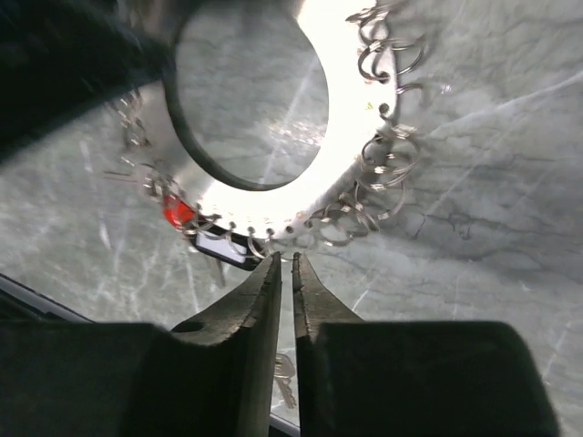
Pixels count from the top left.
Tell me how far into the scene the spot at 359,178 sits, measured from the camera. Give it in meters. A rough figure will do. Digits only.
0.16

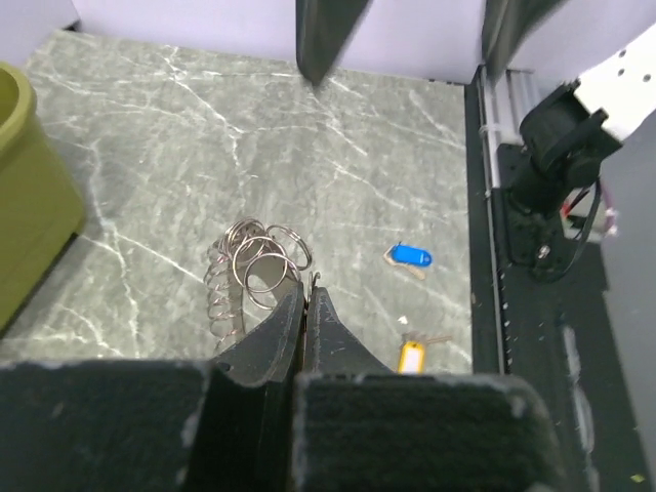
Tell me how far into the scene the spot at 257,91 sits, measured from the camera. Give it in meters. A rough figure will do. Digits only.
0.62

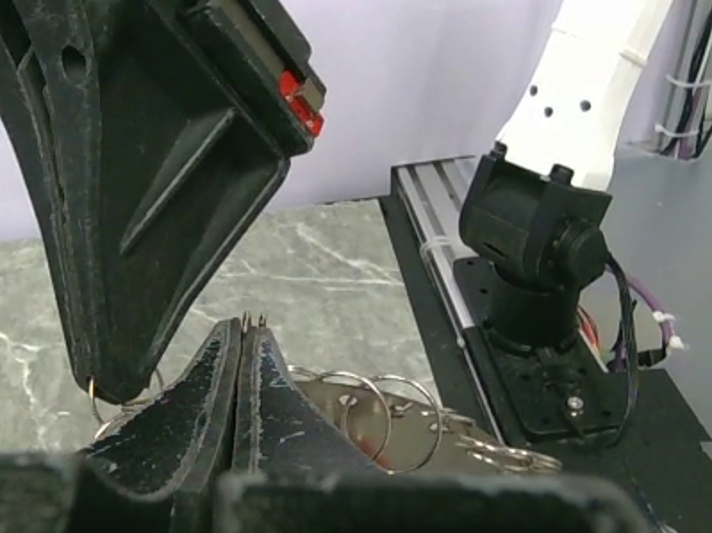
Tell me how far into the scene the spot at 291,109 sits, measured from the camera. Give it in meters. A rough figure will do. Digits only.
0.18

